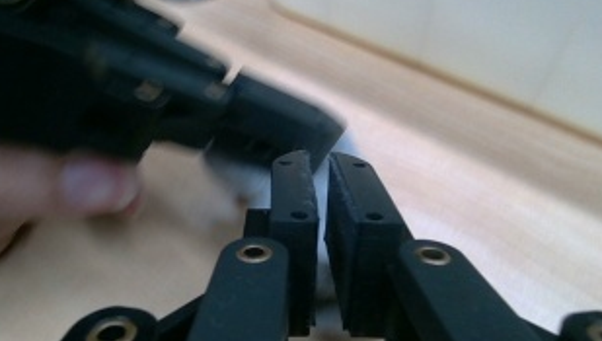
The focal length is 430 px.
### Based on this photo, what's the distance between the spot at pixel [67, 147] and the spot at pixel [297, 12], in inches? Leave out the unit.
7

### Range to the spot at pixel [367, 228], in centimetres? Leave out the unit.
7

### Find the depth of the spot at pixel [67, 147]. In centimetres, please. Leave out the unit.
10

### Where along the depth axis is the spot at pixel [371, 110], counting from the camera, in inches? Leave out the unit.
8

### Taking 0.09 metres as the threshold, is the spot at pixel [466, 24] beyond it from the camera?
Yes

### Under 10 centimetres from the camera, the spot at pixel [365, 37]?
No

